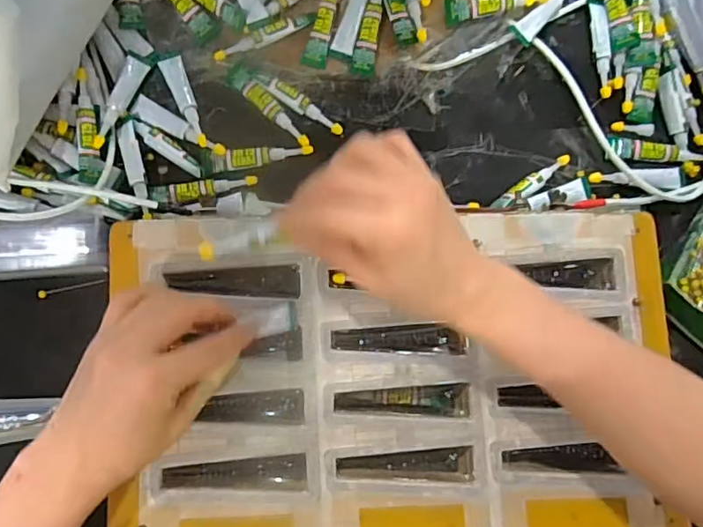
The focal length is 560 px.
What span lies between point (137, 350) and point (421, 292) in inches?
6.11

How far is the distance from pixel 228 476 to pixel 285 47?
324 mm

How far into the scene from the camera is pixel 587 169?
0.476 meters

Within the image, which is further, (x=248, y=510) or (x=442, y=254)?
(x=248, y=510)

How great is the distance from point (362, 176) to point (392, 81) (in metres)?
0.183

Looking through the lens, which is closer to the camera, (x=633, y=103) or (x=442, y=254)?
(x=442, y=254)

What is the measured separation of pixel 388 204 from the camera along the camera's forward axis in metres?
0.300

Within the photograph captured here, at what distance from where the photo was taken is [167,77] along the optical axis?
419mm

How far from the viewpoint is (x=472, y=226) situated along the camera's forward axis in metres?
0.406

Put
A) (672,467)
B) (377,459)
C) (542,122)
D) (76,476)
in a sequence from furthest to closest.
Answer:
(542,122) → (377,459) → (672,467) → (76,476)

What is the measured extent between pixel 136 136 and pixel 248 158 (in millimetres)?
85

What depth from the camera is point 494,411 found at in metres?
0.391

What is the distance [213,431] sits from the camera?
357 mm

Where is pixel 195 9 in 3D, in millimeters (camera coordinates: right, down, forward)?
(-122, -197, 427)

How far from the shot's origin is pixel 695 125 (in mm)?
494

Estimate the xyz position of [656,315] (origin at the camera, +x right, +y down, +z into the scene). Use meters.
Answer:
(0.214, 0.037, 0.423)

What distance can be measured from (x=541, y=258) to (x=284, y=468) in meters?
0.230

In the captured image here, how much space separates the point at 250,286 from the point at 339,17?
0.225 meters

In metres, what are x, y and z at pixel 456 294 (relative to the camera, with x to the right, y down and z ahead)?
(0.057, 0.018, 0.320)

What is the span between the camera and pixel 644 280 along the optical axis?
0.426m

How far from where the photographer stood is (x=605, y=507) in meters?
0.396

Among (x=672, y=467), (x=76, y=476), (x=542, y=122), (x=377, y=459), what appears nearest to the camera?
(x=76, y=476)

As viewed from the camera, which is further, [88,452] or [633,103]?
[633,103]
